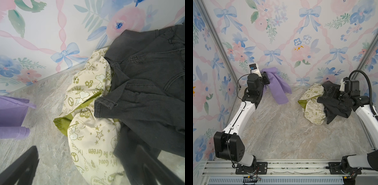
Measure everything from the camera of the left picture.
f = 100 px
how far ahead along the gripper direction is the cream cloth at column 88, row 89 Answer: Approx. 9.5 inches.
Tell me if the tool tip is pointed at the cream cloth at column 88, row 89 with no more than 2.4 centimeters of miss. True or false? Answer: False.
